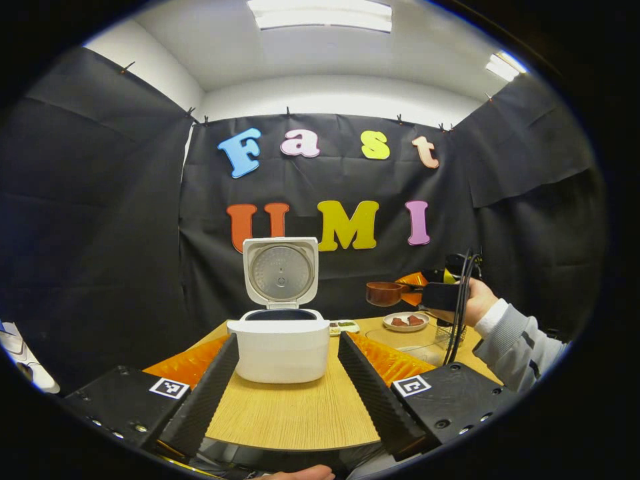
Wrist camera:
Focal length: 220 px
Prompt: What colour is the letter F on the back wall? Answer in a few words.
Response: Light blue

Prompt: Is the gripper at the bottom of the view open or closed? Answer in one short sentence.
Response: The gripper is open.

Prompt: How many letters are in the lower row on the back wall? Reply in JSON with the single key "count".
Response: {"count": 3}

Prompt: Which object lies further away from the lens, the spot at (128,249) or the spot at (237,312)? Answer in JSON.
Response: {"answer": "spot at (237,312)"}

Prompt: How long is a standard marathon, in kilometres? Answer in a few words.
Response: About 42.2 kilometres

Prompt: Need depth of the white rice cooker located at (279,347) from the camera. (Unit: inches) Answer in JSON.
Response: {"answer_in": 13.8}

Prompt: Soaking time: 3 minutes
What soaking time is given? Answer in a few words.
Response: 3 minutes

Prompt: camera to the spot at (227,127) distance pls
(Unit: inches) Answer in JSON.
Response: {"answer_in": 39.8}

